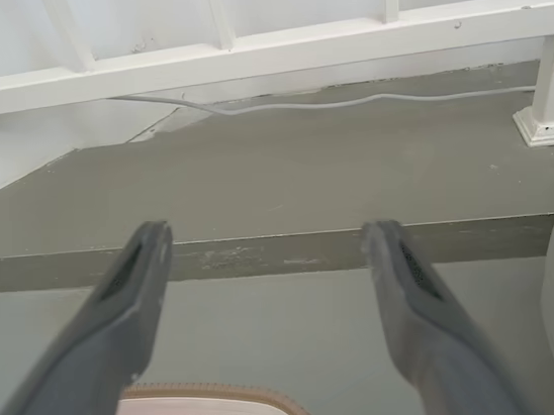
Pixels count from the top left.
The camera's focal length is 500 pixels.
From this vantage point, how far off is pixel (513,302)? ~56.9 centimeters
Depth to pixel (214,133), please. ~81.1 centimeters
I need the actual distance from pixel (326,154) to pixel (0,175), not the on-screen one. ~53.6 centimeters
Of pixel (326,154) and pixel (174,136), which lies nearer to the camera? pixel (326,154)
